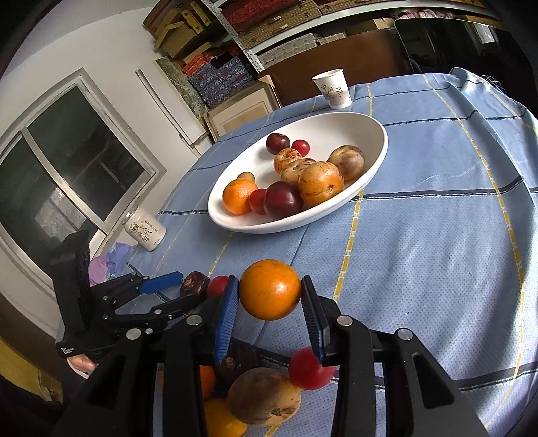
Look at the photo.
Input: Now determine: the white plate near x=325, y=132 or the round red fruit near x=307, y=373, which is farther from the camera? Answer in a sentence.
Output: It's the white plate.
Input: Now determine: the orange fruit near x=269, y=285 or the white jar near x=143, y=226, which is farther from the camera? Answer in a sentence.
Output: It's the white jar.
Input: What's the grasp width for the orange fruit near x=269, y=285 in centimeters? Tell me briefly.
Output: Something like 3.4 centimetres.
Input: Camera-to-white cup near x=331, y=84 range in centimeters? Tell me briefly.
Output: Estimated at 34.1 centimetres.
